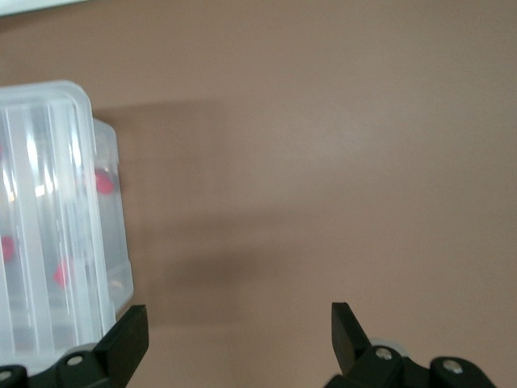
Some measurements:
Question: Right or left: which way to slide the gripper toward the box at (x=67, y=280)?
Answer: left

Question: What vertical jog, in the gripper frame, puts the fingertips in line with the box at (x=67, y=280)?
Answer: down 9.2 cm

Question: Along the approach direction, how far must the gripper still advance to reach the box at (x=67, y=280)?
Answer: 26.5 cm

